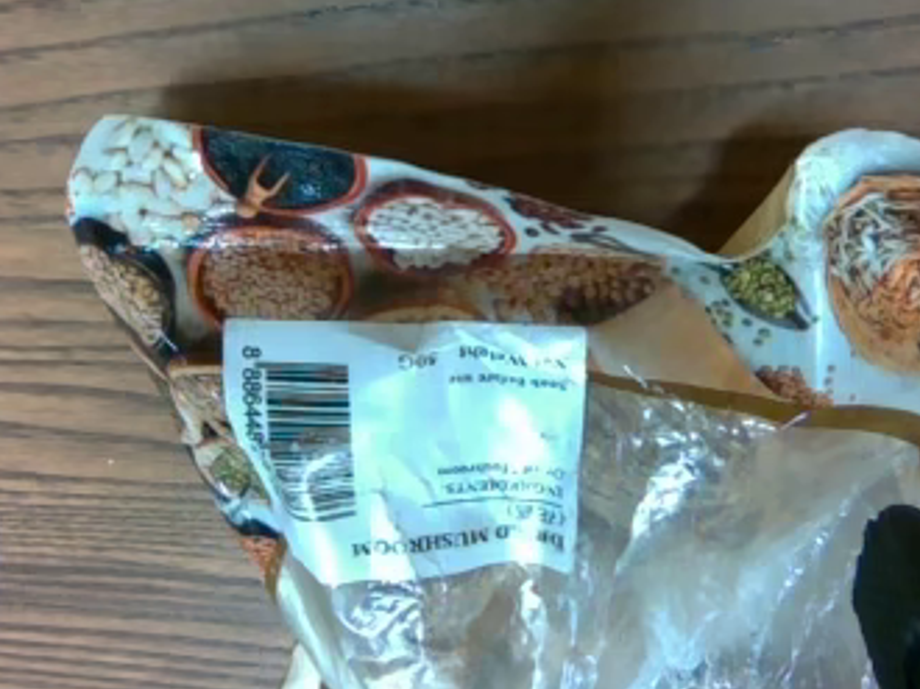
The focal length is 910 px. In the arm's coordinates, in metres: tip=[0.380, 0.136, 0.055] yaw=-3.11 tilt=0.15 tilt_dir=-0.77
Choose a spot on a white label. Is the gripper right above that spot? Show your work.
White label: pixel (380, 447)
Where the gripper would land: (450, 417)
Gap right in the image ≈ -0.009 m
Gap up in the image ≈ -0.005 m
Image right, in the arm's axes = (cos(yaw), sin(yaw)) = (cos(-3.11), sin(-3.11)) = (-1.000, -0.032)
Image up, in the arm's axes = (-sin(yaw), cos(yaw)) = (0.032, -1.000)
Move = gap right · image right + gap up · image up = -0.009 · (-1.000, -0.032) + (-0.005) · (0.032, -1.000) = (0.009, 0.005) m
Goal = tip + move = (0.380, 0.136) + (0.009, 0.005) = (0.389, 0.141) m
Distance to move = √(0.009² + 0.005²) = 0.010 m
Lined up (within 0.02 m)? 0.010 < 0.02, so yes
